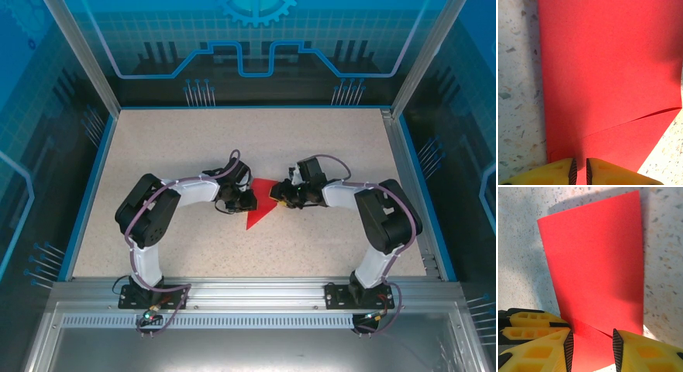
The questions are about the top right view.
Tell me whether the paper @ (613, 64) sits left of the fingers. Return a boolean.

false

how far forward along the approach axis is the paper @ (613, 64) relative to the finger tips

19mm

